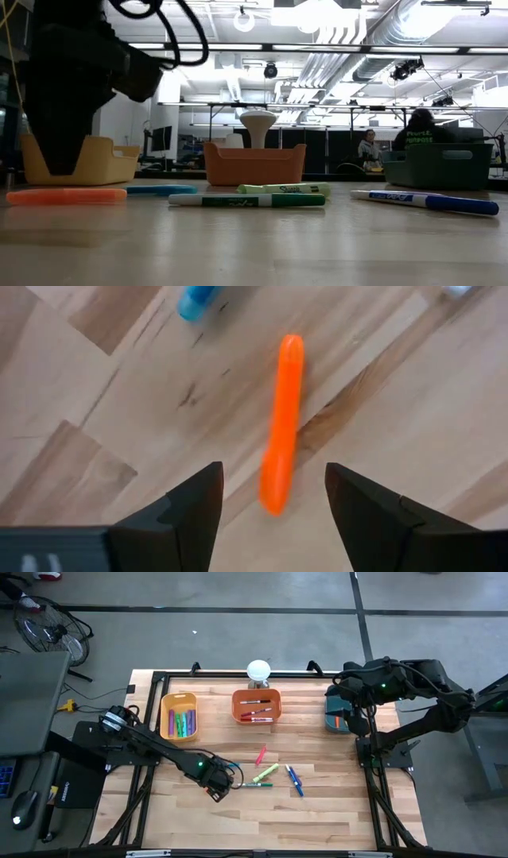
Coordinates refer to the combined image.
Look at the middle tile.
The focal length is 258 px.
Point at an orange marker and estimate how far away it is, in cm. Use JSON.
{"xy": [283, 423], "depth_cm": 12.0}
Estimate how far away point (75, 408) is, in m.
0.123
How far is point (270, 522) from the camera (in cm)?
15.0
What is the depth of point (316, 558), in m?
0.161
